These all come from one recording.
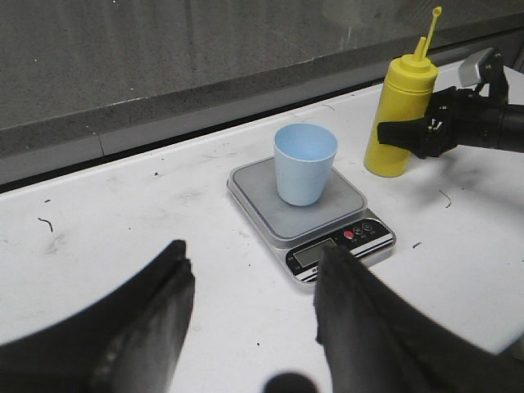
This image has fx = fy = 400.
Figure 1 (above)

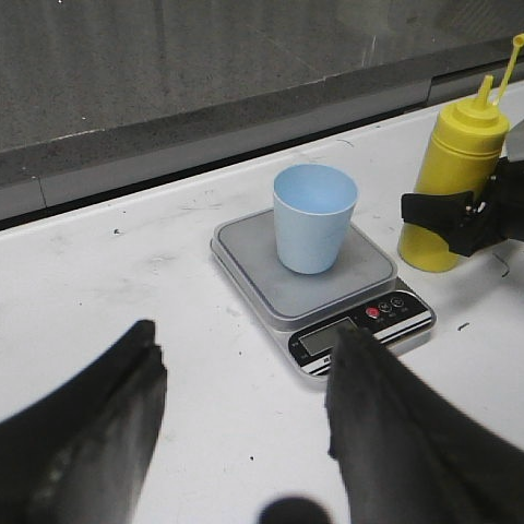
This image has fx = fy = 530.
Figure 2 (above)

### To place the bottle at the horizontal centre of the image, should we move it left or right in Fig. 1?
Left.

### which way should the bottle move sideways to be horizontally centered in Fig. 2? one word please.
Left.

